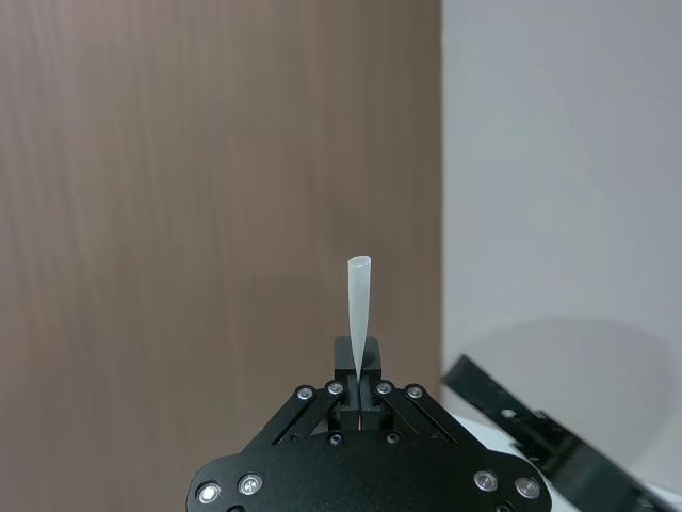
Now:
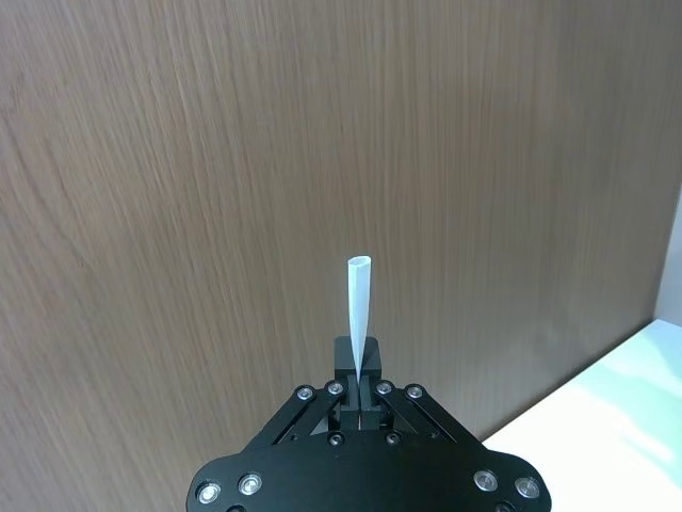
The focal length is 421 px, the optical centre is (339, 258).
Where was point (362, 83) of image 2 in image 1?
[182, 288]
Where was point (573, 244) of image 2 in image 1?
hidden
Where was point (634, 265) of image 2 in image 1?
[419, 373]
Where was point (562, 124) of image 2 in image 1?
[340, 287]
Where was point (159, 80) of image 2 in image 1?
[23, 311]
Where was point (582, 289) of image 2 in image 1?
hidden
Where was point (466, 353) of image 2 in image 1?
hidden
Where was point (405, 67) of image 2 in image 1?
[214, 272]
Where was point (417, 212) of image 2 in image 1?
[230, 367]
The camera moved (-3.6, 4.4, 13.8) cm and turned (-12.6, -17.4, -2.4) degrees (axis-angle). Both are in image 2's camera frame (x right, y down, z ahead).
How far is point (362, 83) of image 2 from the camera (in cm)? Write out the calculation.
Same point in image 1: (182, 288)
Lens distortion: small
Corrected for the turn = (182, 288) rotated by (12.6, 17.4, 2.4) degrees = (317, 192)
Shift in y = 192 - 83 = 109 px
Pixels from centre = 192 - 258 = -66 px
Depth = (focal length * move down - pixels from centre * move ahead) / shift = (421 * 4.4 - (-66) * 13.8) / 109 = (1852.4 - (-910.8)) / 109 = 2763.2 / 109 = 25.4 cm
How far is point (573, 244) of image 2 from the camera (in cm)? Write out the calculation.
Same point in image 1: hidden, so can't triangulate
Estimated depth ~ 44.4 cm
